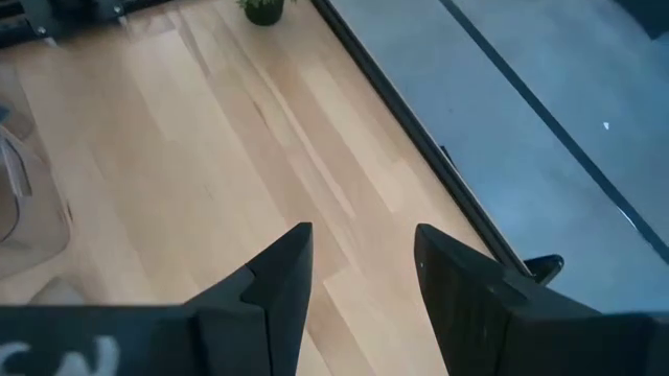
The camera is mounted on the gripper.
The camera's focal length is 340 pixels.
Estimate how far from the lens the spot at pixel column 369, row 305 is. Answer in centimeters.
45.8
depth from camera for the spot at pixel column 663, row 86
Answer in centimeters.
188.7
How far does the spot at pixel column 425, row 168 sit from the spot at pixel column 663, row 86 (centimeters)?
223.8
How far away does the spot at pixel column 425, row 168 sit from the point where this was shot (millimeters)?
539
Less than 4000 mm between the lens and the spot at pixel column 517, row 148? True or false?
True
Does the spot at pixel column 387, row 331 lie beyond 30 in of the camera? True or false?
False
